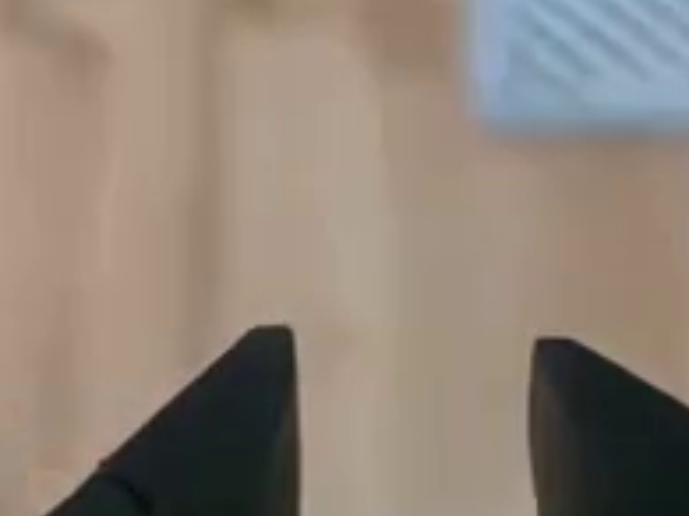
Comparing pixel 521,464 and pixel 330,30, the smaller distance from the camera belongs to pixel 521,464.
The distance from the camera to pixel 521,245 is 351 mm.
Pixel 429,235 and pixel 521,464 sit about 74 mm from each other.
The camera is separated from pixel 552,19 by 381 mm.
